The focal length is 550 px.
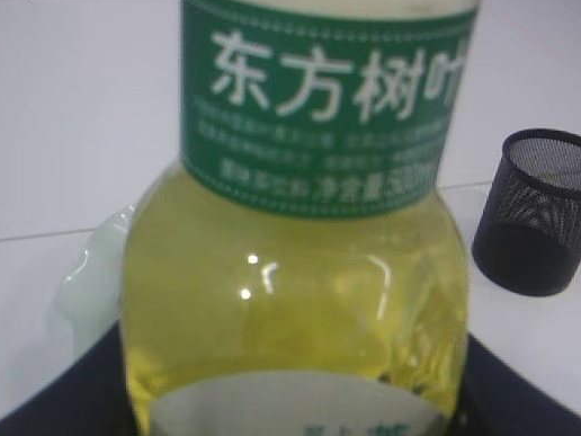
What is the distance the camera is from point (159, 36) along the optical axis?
2.571 feet

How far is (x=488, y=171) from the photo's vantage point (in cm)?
57.0

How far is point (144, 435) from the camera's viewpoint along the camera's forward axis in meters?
0.09

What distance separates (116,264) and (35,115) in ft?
0.99

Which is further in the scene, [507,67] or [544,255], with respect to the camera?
[507,67]

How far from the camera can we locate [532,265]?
16.85 inches

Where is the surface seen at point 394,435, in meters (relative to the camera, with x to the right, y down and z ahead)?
(0.015, 0.032, 0.084)

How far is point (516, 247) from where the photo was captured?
42.6 centimetres

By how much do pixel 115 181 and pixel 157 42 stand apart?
32.6 centimetres

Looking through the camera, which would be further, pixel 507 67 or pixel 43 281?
pixel 507 67

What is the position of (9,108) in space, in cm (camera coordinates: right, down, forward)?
(-31.7, -12.3, 61.6)

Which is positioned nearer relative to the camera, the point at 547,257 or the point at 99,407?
the point at 99,407

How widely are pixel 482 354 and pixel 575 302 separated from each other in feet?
1.31

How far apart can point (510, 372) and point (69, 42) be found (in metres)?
0.80

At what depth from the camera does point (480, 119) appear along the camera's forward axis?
25.57 inches

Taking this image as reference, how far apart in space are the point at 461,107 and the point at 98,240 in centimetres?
46.5

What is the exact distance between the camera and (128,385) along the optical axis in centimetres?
8.6

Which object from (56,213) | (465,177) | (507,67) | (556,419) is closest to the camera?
(556,419)

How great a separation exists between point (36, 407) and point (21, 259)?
40.9 cm

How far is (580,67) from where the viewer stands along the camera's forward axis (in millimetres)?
772

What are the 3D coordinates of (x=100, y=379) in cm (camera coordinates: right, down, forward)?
(-2.8, 2.4, 8.4)

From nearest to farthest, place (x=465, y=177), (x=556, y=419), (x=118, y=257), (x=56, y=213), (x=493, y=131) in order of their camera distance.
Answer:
1. (x=556, y=419)
2. (x=118, y=257)
3. (x=56, y=213)
4. (x=465, y=177)
5. (x=493, y=131)

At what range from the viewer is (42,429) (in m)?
0.07
